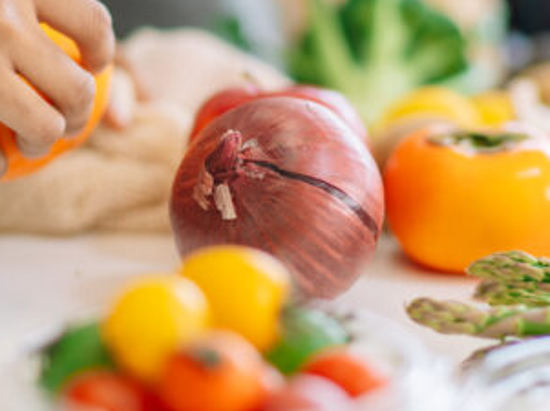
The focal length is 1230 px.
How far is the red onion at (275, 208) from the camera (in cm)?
46.0
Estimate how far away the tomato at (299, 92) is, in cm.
56.5
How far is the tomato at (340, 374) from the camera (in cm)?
33.8
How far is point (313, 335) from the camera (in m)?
0.31
